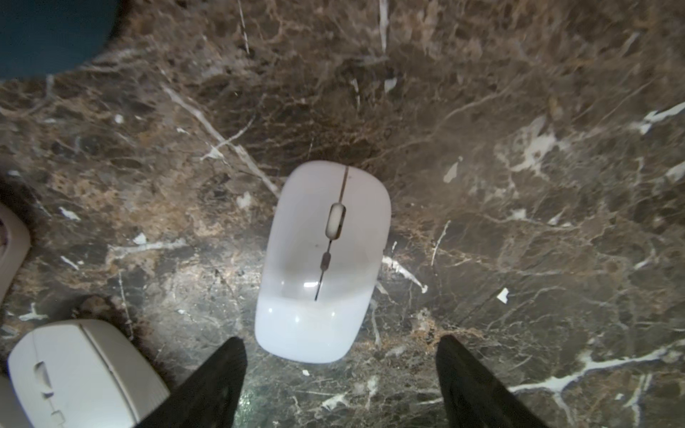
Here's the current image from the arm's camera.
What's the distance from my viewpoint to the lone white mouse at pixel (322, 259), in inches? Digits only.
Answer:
4.4
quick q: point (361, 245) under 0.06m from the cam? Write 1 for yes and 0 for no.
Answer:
0
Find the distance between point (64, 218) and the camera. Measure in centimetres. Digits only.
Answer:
12.7
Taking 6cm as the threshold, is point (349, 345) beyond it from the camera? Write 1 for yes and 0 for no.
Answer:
1
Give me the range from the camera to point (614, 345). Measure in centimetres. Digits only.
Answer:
16.7
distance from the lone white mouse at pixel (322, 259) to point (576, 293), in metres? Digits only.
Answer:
0.169
